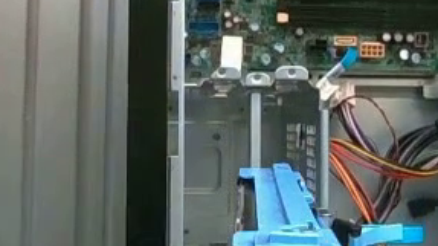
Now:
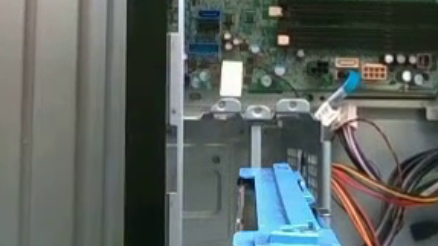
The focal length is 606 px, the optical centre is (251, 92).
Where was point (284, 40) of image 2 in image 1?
[283, 18]
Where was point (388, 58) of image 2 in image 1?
[385, 37]
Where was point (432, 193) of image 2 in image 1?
[429, 167]
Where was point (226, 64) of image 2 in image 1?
[226, 39]
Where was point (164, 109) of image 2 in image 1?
[165, 80]
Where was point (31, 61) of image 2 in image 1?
[34, 40]
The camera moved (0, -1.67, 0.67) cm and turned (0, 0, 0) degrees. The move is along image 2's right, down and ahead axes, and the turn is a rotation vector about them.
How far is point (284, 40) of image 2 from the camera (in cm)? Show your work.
Same point in image 1: (283, 18)
Lens distortion: small
With the camera's turn undone = (283, 18) rotated by (0, 0, 0) degrees = (283, 18)
Parallax in y = 18 - 40 = -22 px
Pixels from centre = 18 - 92 = -74 px
Depth = (focal length * move down - pixels from centre * move ahead) / parallax = (606 * (-1.67) - (-74) * 0.67) / (-22) = (-1012.02 - (-49.58)) / (-22) = -962.44 / (-22) = 43.7 cm
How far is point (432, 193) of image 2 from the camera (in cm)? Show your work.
Same point in image 1: (429, 167)
Lens distortion: small
With the camera's turn undone = (429, 167) rotated by (0, 0, 0) degrees = (429, 167)
Parallax in y = 167 - 193 = -26 px
Pixels from centre = 167 - 92 = 75 px
Depth = (focal length * move down - pixels from centre * move ahead) / parallax = (606 * (-1.67) - 75 * 0.67) / (-26) = (-1012.02 - 50.25) / (-26) = -1062.27 / (-26) = 40.9 cm
